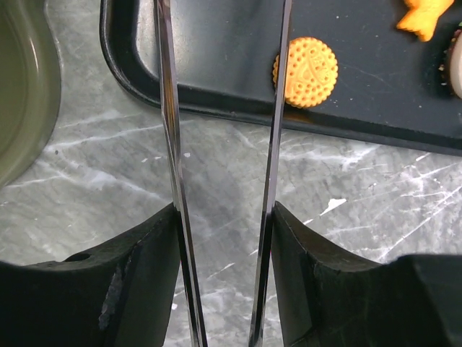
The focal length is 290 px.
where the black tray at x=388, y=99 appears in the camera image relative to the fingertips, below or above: above
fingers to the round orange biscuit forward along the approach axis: 0.102 meters
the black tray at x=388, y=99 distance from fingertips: 0.175 meters
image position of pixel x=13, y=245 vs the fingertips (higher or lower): lower
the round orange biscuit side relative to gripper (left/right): right
